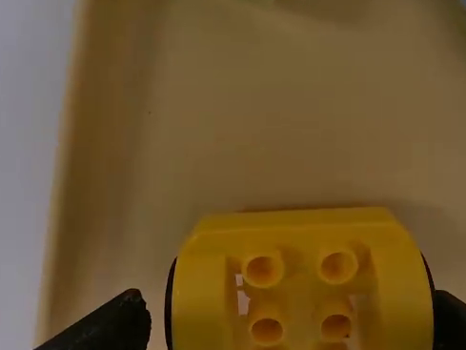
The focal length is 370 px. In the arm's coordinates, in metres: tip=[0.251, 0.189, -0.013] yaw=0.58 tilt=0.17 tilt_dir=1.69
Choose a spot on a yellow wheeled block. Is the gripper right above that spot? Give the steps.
Yellow wheeled block: at (299, 300)
Going straight down, the gripper lands at: (285, 311)
Offset right in the image ≈ 0.003 m
Offset up in the image ≈ 0.006 m
Image right, in the arm's axes = (cos(yaw), sin(yaw)) = (cos(0.58), sin(0.58)) = (0.836, 0.548)
Image up, in the arm's axes = (-sin(yaw), cos(yaw)) = (-0.548, 0.836)
Move = offset right · image right + offset up · image up = 0.003 · (0.836, 0.548) + 0.006 · (-0.548, 0.836) = (-0.001, 0.007) m
New position = tip + move = (0.251, 0.189) + (-0.001, 0.007) = (0.250, 0.196) m
Length of the move = √((-0.001)² + 0.007²) = 0.007 m
Lined up (within 0.02 m)? 0.007 < 0.02, so yes
